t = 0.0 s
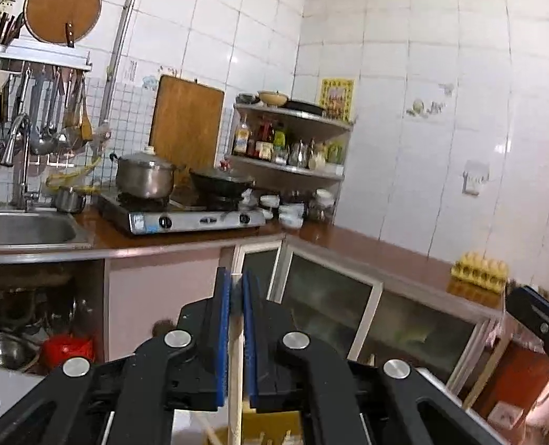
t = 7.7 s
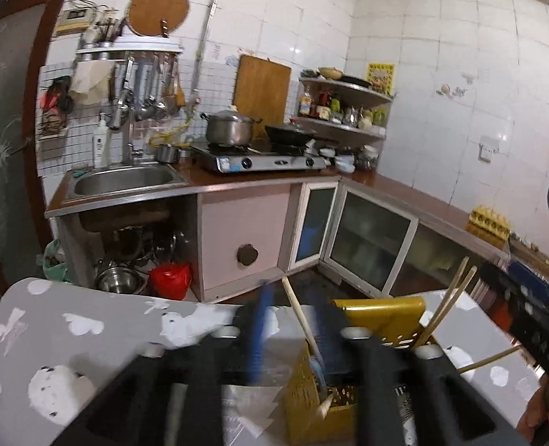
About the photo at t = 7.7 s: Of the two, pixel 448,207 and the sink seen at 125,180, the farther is pixel 448,207.
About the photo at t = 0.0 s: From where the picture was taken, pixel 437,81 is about 1.60 m away.
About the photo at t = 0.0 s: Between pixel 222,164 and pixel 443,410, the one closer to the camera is pixel 443,410.
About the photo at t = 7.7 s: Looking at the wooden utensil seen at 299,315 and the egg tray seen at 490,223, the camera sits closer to the wooden utensil.
